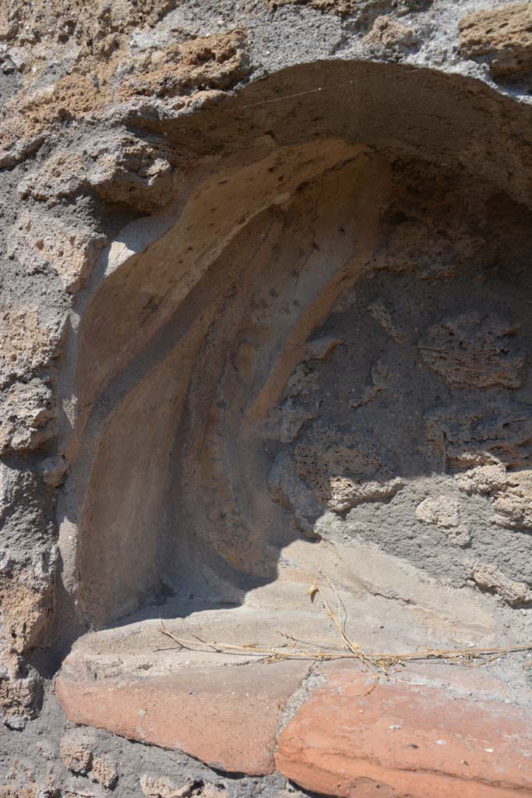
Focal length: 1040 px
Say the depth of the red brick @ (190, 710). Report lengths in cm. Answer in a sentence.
I'd say 84.8 cm.
